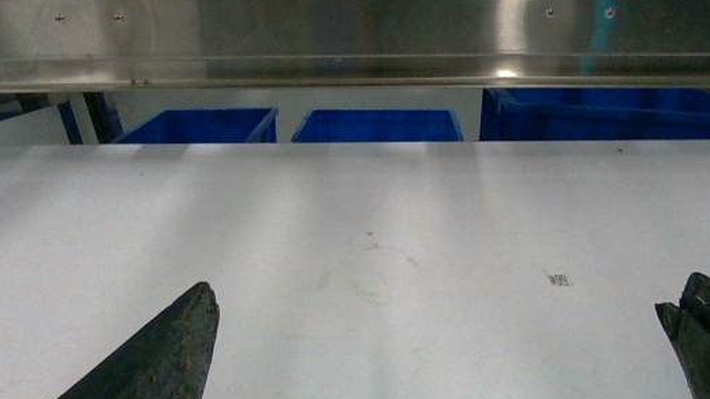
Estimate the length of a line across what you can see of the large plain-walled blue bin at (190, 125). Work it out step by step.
Real size ≈ 35.0 cm
Edge pixels: (141, 125), (275, 125)
Apparent size = 275 - 141 = 134 px
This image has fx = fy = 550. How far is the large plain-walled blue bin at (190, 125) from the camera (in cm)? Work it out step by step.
Depth = focal length * real size / apparent size = 550 * 35.0 / 134 = 143.7 cm
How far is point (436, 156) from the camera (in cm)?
59.5
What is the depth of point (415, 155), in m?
0.60
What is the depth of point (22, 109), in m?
1.26
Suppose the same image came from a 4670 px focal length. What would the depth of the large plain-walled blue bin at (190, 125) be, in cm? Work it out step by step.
Depth = focal length * real size / apparent size = 4670 * 35.0 / 134 = 1219.8 cm
